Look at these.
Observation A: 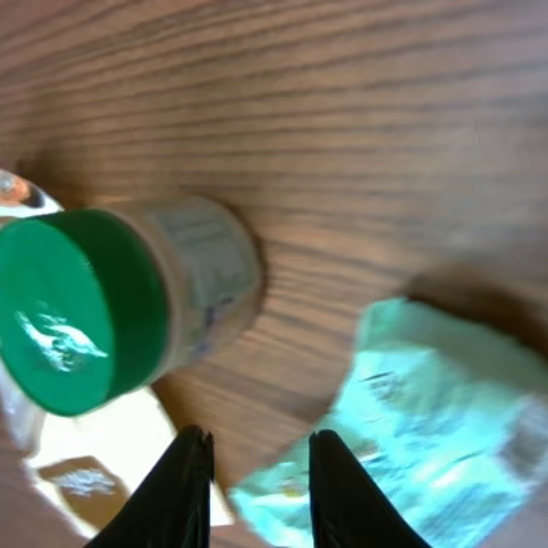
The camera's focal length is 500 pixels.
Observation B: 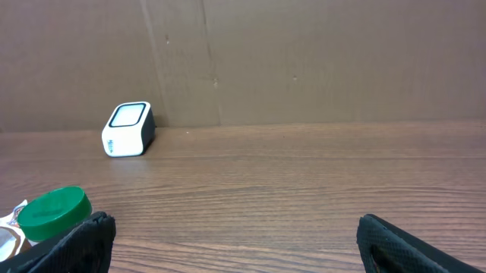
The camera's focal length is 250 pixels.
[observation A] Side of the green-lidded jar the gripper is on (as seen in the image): right
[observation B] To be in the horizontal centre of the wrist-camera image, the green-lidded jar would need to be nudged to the right.
